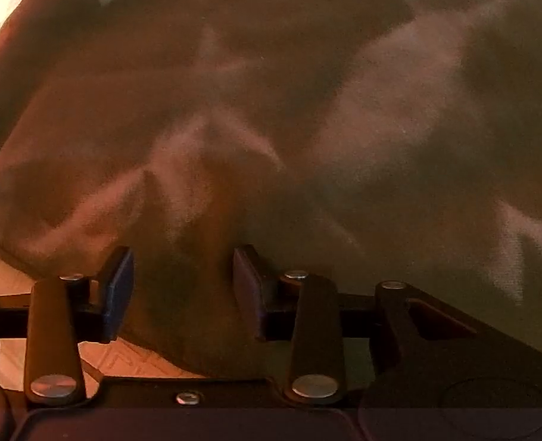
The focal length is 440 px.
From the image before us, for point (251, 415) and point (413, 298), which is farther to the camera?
point (413, 298)

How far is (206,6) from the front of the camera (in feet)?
0.56

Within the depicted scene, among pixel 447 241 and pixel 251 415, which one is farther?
pixel 447 241

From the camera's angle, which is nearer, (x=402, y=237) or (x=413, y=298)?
(x=413, y=298)

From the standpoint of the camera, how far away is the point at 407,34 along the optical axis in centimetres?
15.3

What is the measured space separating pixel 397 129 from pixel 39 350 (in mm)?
120

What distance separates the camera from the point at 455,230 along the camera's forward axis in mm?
127

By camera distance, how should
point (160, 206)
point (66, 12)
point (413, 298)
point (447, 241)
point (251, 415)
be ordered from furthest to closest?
1. point (66, 12)
2. point (160, 206)
3. point (447, 241)
4. point (413, 298)
5. point (251, 415)

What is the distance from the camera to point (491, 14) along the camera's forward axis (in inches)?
6.03

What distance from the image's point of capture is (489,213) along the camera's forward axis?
12.6 cm

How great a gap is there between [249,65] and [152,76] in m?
0.04

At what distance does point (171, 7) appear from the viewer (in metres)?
0.18

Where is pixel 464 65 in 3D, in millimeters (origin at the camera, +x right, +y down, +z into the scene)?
(74, -54, 147)

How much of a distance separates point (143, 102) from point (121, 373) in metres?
0.11

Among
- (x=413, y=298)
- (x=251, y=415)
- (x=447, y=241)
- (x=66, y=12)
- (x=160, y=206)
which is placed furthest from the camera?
(x=66, y=12)

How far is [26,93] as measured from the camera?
182mm

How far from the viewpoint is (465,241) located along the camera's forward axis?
0.12 m

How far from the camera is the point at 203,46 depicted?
167 millimetres

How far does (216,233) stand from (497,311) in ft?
0.30

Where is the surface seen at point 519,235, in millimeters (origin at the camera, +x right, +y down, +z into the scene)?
(77, 7, 121)

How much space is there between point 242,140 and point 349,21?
62 millimetres

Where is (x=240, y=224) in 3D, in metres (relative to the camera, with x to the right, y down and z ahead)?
(-0.010, 0.001, 0.142)

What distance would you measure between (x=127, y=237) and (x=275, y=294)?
0.07 m
